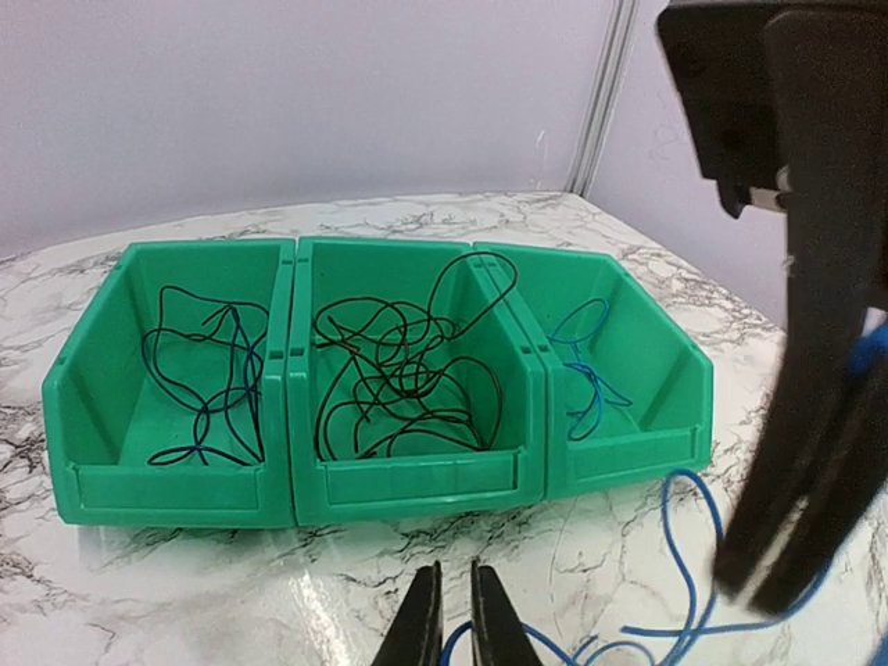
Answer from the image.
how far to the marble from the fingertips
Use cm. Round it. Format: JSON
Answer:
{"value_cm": 20}
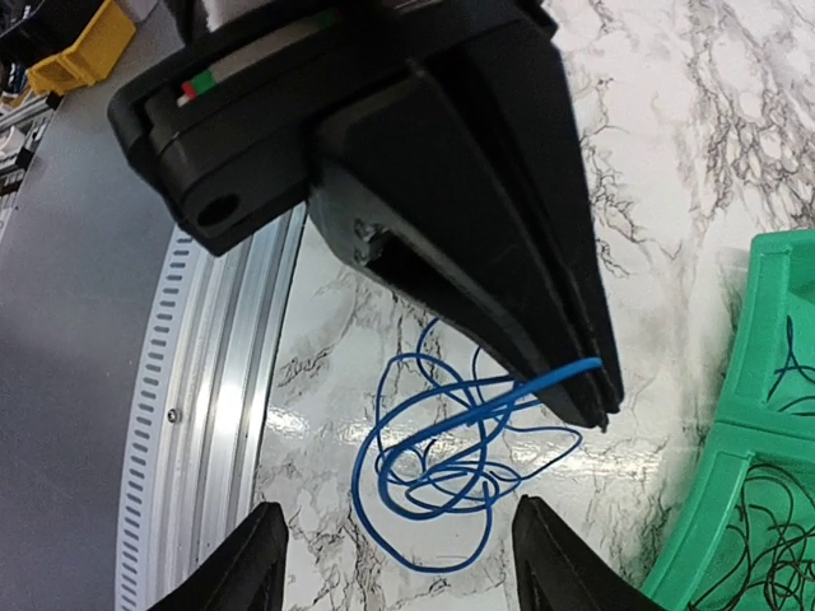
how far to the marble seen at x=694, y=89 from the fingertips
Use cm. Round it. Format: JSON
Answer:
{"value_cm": 38}
